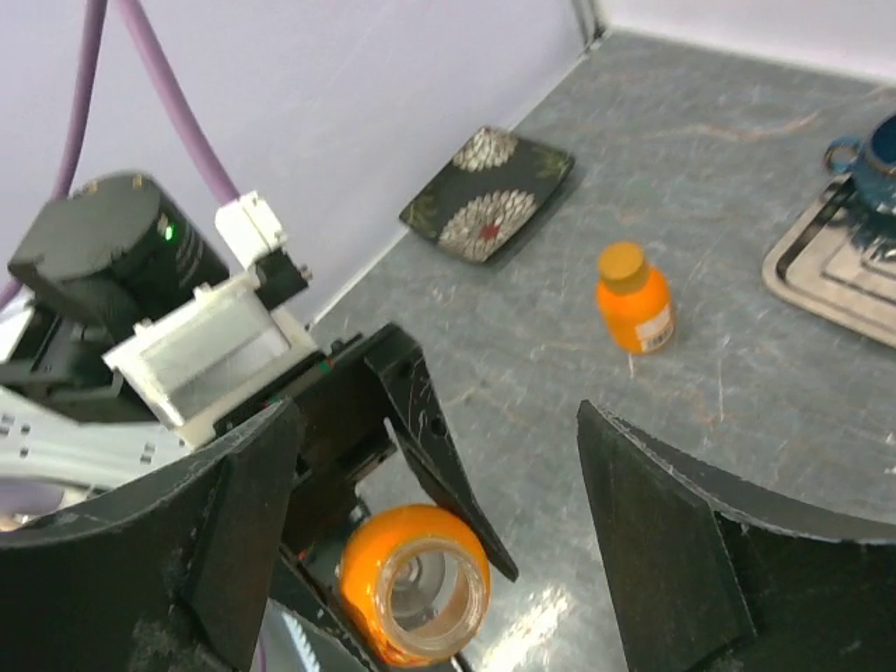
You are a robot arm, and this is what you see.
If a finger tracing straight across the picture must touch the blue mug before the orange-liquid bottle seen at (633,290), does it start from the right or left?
right

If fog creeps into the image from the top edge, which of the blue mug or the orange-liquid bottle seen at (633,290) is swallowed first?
the blue mug

